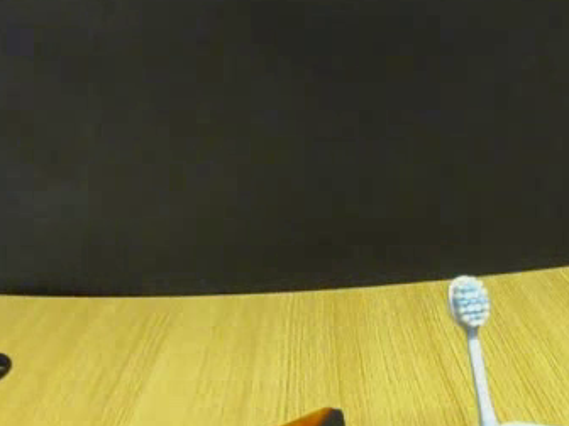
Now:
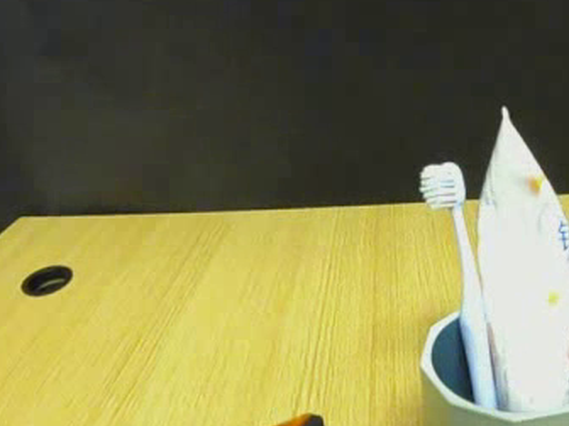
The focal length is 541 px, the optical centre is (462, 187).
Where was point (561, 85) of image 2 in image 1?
[525, 158]
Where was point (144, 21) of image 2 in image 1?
[77, 85]
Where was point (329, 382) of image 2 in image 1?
out of view
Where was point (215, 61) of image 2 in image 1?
[154, 133]
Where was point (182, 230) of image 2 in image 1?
[124, 315]
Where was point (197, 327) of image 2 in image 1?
out of view
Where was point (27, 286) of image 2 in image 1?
out of view
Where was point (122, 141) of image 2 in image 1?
[57, 216]
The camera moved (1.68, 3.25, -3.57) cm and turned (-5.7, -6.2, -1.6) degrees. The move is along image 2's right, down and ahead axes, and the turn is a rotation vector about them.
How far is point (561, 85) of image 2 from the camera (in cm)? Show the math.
In image 1: (525, 158)
Lens distortion: too large to triangulate
Depth by eye ≈ 49.1 cm
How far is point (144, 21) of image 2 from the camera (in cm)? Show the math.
In image 1: (77, 85)
Lens distortion: too large to triangulate
Depth by eye ≈ 40.4 cm
